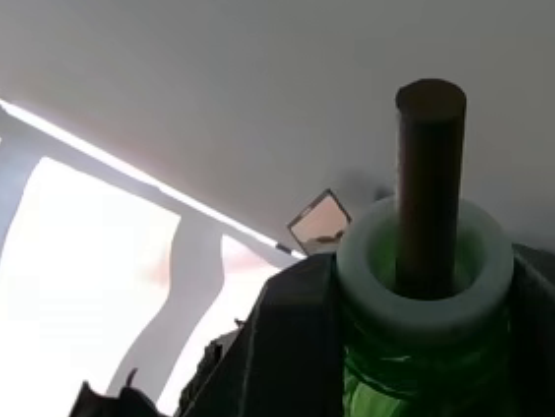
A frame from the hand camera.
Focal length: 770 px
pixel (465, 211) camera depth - 0.094m.
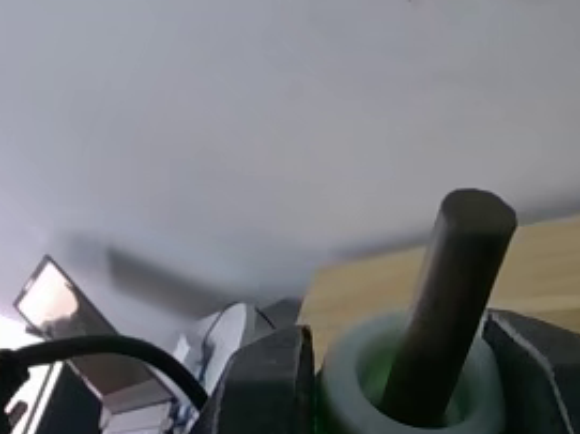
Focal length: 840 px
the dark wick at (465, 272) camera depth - 0.075m.
